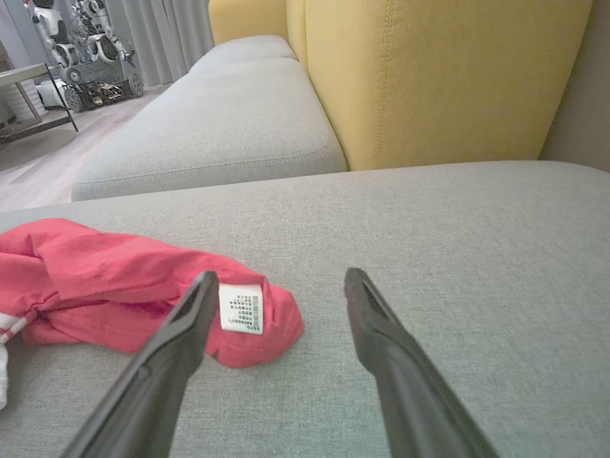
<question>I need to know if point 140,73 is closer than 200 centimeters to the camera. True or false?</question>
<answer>False.</answer>
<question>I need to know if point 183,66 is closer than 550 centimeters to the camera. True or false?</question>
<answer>True.</answer>
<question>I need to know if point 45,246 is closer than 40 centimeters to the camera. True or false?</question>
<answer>True.</answer>
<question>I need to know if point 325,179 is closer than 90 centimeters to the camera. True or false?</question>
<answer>True.</answer>
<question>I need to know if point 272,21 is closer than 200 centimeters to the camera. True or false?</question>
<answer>False.</answer>
